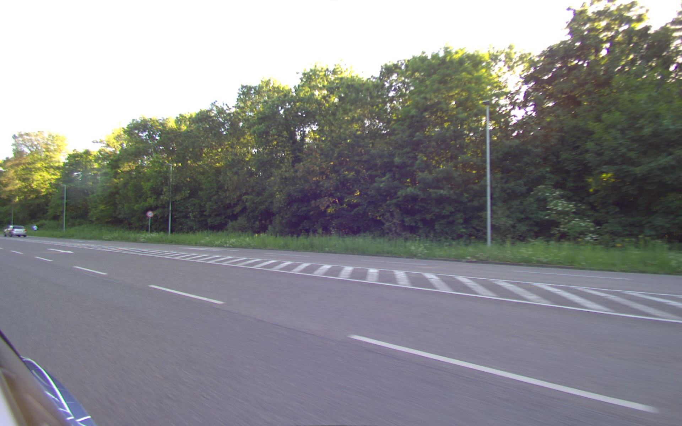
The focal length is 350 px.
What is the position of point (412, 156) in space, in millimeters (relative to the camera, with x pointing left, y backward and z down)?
(-5115, -23454, -3581)

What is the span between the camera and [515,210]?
21.4 m

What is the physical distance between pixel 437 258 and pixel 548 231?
8.83 metres

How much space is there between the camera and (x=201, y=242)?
27897 millimetres

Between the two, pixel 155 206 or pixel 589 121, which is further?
pixel 155 206

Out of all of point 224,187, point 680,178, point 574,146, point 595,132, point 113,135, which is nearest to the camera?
point 680,178

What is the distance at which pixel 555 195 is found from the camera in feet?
70.0

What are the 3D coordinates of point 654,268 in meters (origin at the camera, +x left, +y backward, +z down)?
(-11.33, -12.58, 1.97)

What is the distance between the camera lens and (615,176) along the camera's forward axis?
2013cm

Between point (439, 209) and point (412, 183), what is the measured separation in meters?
5.42

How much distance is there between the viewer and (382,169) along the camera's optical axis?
25654 millimetres

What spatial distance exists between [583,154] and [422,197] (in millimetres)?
9626

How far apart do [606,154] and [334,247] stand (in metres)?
16.0

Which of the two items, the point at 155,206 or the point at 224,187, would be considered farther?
the point at 155,206

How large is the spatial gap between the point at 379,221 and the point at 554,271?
1532cm

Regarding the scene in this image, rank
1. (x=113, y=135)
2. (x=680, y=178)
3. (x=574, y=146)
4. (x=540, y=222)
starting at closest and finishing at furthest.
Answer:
(x=680, y=178)
(x=540, y=222)
(x=574, y=146)
(x=113, y=135)

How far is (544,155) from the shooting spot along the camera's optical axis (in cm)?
2241

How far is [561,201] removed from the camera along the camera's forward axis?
20.9m

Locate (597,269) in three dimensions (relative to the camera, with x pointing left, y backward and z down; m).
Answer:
(-9.83, -13.32, 2.11)

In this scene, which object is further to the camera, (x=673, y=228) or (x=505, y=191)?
(x=505, y=191)

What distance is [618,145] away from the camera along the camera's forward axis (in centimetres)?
1741

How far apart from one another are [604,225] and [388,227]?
501 inches

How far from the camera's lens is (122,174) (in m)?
48.0
